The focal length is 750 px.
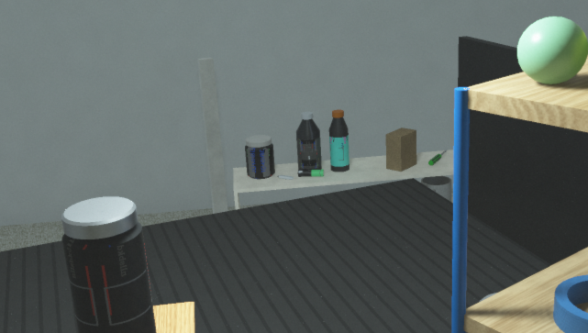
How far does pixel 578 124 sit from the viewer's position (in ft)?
1.90

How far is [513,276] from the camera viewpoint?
1303 millimetres

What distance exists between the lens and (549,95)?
2.031 ft

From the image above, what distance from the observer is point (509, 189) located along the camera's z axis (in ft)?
5.40

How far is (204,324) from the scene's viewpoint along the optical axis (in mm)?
1203

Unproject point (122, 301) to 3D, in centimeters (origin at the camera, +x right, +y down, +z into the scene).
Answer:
(-13.2, 10.4, 56.7)

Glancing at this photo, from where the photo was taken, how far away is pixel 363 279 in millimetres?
1322

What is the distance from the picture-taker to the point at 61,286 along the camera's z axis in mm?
1358

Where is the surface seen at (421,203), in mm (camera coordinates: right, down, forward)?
(278, 80, 1646)

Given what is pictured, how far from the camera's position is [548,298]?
0.75 metres
